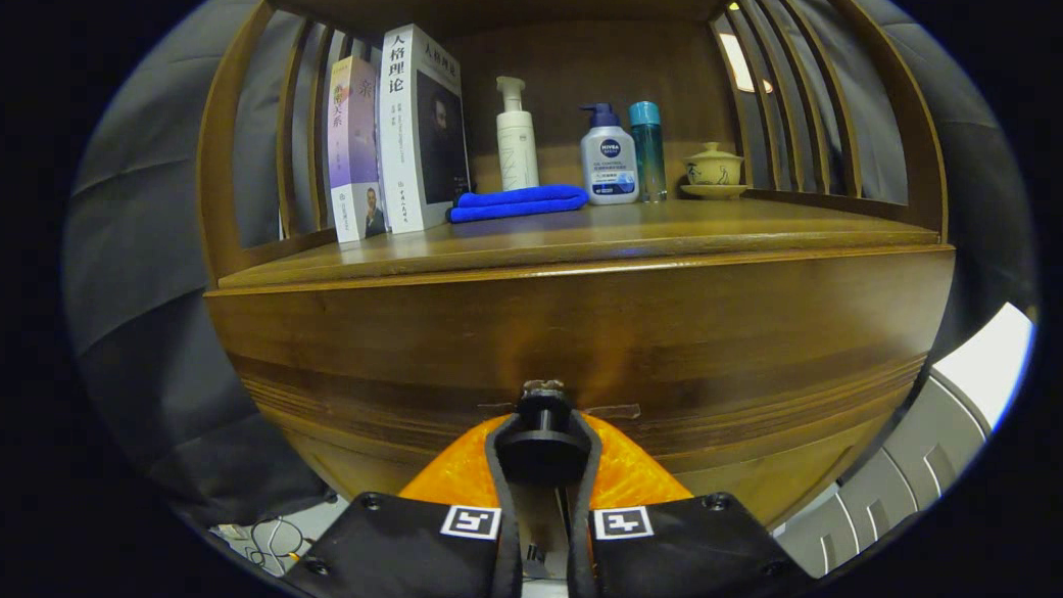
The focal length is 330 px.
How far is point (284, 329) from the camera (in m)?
0.161
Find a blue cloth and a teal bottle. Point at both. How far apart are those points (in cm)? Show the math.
Blue cloth: at (550, 198), depth ~ 31.3 cm
Teal bottle: at (646, 122), depth ~ 32.2 cm
Difference in the image plane ~ 15.7 cm
Depth difference = 32.2 - 31.3 = 0.9 cm
Straight-line distance = sqrt(difference in the image plane**2 + depth difference**2) = sqrt(15.7**2 + 0.9**2) = 15.7 cm
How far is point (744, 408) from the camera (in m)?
0.141
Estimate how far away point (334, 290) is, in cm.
14.7
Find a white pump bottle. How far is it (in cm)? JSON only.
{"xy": [519, 170], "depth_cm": 35.2}
